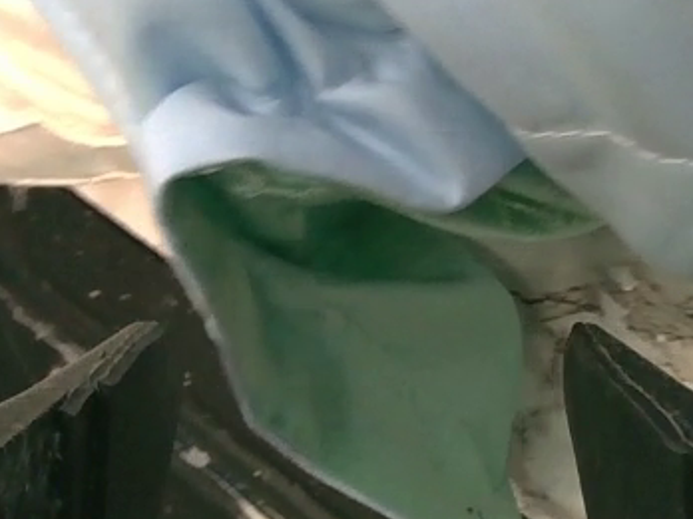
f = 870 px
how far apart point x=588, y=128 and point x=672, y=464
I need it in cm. 4.9 centimetres.
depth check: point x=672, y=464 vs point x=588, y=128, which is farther Point x=588, y=128.
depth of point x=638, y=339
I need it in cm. 24.8 centimetres.
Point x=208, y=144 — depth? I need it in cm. 12.4 centimetres.
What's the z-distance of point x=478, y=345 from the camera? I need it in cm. 23.9 centimetres.
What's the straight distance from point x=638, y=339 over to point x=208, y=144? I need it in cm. 16.7 centimetres.
